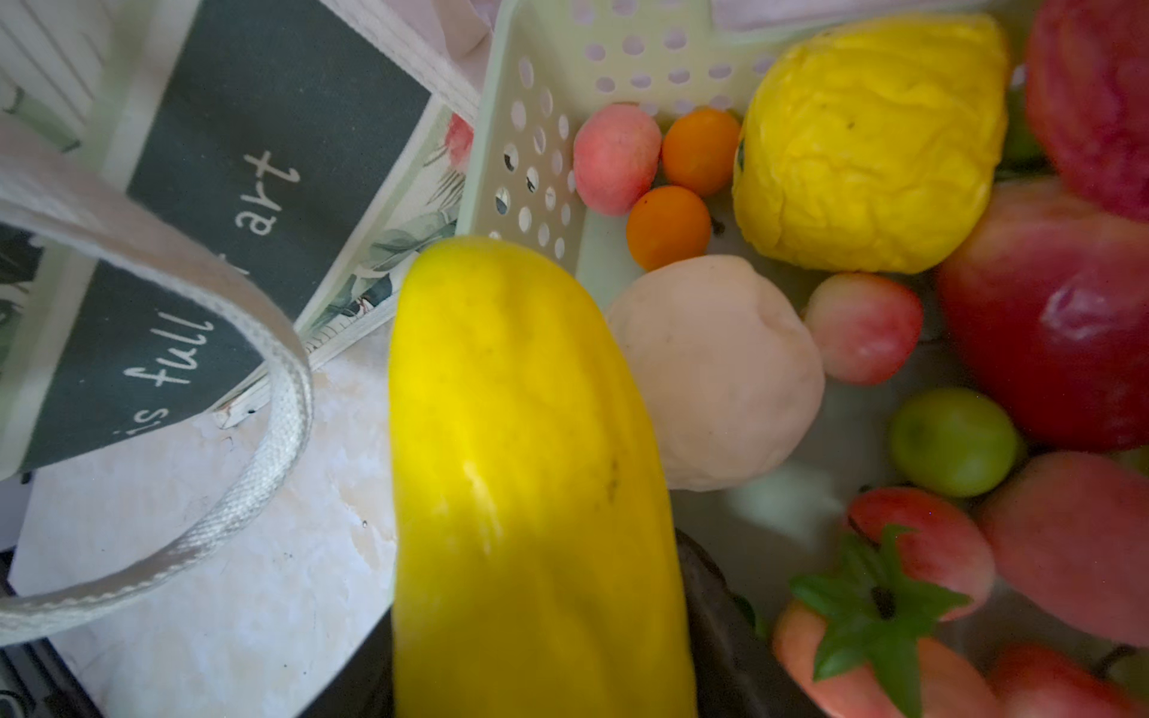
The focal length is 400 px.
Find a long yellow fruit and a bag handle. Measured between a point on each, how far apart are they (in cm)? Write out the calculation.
Long yellow fruit: pixel (504, 345), depth ≈ 6.3 cm
Bag handle: pixel (193, 273), depth ≈ 9.4 cm
Difference in the image plane ≈ 7.8 cm
Depth difference = 9.4 - 6.3 = 3.1 cm
Total distance = √(difference in the image plane² + depth difference²) = √(7.8² + 3.1²) = 8.4 cm
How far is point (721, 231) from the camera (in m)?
0.171
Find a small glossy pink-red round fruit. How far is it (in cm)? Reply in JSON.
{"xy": [863, 312], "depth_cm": 12.4}
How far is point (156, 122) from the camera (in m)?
0.109
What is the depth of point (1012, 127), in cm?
10.1
